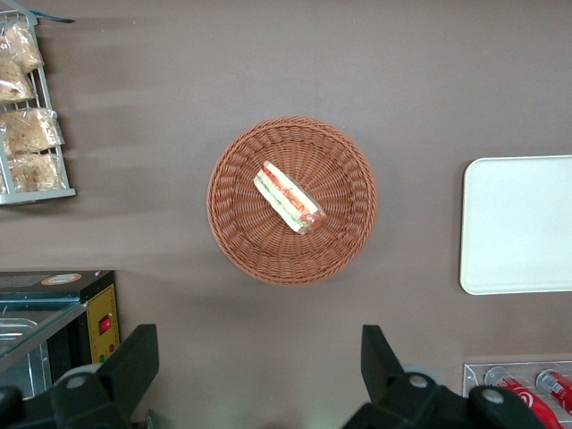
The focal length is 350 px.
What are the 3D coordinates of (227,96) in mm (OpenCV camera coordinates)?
(-105, -211, 593)

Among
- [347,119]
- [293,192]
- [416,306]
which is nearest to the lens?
[293,192]

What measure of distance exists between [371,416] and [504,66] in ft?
2.273

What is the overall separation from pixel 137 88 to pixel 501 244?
70.7 centimetres

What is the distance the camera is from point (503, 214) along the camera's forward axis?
0.629 meters

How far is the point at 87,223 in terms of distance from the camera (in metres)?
0.622

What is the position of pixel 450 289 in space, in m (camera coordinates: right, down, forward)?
(0.306, 0.133, 0.655)

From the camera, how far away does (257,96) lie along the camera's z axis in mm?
594

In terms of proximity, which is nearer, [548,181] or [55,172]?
[55,172]

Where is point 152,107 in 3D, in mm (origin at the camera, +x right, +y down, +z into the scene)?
(-233, -191, 592)

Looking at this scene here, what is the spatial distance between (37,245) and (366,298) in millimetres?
613

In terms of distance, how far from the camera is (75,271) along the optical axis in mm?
627

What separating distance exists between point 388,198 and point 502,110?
0.818ft

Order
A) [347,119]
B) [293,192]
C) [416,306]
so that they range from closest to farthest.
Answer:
[293,192] → [347,119] → [416,306]

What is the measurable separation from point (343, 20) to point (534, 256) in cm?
55.0

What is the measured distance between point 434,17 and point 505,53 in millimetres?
137

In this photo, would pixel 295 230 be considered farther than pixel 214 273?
No

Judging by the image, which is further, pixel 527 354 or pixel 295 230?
pixel 527 354

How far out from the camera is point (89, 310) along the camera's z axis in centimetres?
55.5

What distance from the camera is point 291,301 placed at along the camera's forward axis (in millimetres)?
650

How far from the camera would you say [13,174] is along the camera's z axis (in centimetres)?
53.4

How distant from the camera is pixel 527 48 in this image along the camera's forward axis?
590 mm

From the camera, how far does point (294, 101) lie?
59.7 cm
